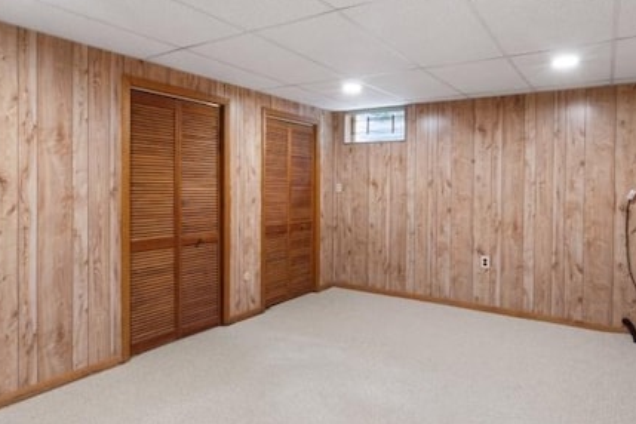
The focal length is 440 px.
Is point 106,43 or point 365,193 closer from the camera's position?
point 106,43

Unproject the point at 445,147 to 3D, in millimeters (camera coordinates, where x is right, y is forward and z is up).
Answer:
(1458, 4962, 743)

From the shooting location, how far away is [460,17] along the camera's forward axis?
2377 mm

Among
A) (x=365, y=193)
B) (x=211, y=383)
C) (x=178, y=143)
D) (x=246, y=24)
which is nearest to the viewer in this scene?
(x=246, y=24)

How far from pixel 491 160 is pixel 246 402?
3.45 m

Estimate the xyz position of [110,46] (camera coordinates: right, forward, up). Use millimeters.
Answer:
(-1465, 3063, 1171)

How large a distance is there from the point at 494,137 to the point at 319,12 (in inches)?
118

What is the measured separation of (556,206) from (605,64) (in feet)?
5.01

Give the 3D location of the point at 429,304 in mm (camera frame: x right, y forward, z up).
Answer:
(1272, 5067, -1048)

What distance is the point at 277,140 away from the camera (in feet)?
16.2

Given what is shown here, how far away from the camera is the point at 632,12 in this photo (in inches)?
89.6

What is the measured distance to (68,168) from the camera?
302 cm

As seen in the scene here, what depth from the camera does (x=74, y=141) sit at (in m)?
3.04

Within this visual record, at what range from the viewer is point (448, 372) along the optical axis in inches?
128

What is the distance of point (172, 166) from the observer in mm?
3786

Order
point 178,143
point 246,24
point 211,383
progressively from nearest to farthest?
point 246,24 < point 211,383 < point 178,143

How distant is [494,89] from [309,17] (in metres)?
2.57

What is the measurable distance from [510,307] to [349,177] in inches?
95.7

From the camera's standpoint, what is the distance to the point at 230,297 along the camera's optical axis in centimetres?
436

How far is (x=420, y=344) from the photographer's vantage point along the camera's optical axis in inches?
151

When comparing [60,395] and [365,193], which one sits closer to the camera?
[60,395]

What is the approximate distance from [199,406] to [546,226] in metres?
3.61

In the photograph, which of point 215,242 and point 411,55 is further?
point 215,242
